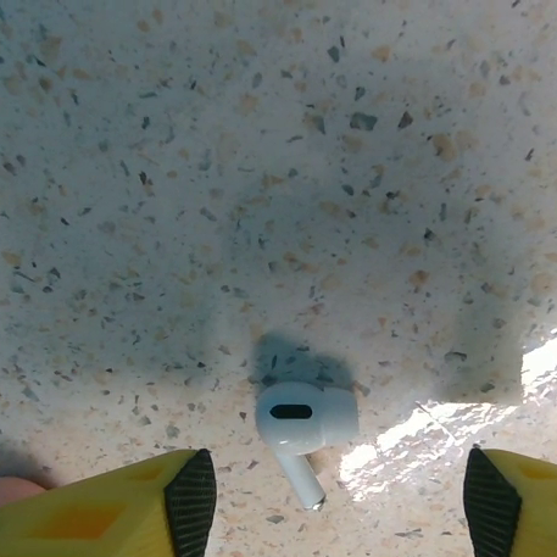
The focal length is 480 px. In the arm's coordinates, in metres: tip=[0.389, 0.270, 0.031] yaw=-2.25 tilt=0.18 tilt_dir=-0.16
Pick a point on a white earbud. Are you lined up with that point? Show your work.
White earbud: at (301, 417)
Going straight down, the gripper lands at: (342, 449)
Gap right in the image ≈ -0.008 m
Gap up in the image ≈ 0.009 m
Image right, in the arm's axes = (cos(yaw), sin(yaw)) = (cos(-2.25), sin(-2.25)) = (-0.628, -0.778)
Image up, in the arm's axes = (-sin(yaw), cos(yaw)) = (0.778, -0.628)
Move = gap right × image right + gap up × image up = -0.008 × (-0.628, -0.778) + 0.009 × (0.778, -0.628) = (0.012, 0.001) m
Target = tip + move = (0.389, 0.270) + (0.012, 0.001) = (0.401, 0.271) m
Length of the move = √(0.012² + 0.001²) = 0.012 m
Lined up (within 0.02 m)? 0.012 < 0.02, so yes
